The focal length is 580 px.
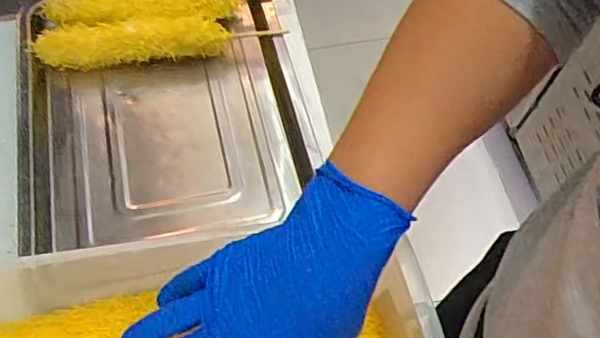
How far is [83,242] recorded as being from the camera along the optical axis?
1.553 feet

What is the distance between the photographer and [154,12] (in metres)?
0.57

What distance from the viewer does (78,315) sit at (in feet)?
1.36

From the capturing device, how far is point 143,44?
56.0cm

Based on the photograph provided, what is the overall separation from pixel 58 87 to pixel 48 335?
0.804 ft

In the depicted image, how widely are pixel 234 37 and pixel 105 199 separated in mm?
208

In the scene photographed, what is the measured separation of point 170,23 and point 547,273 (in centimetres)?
42.5

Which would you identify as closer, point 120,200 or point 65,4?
point 120,200

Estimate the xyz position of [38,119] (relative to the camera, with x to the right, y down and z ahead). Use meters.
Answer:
(-0.238, -0.045, 0.527)

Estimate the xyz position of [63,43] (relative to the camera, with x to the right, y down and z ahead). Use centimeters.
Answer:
(-22.6, -12.0, 55.0)

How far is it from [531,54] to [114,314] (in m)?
0.32

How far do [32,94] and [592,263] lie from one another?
48.6 cm

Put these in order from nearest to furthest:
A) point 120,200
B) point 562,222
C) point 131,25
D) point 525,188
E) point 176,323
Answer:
point 562,222
point 176,323
point 120,200
point 131,25
point 525,188

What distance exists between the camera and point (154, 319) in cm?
37.1

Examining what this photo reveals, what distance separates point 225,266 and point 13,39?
0.39 meters

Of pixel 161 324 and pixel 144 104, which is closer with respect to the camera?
pixel 161 324

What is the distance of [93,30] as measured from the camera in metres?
0.55

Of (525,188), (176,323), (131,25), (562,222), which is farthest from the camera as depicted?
(525,188)

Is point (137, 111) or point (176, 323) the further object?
point (137, 111)

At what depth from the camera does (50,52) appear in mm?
552

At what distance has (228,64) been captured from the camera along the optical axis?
23.02 inches

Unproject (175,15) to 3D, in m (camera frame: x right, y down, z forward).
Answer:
(-0.124, -0.152, 0.572)

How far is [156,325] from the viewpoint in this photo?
36.9 centimetres
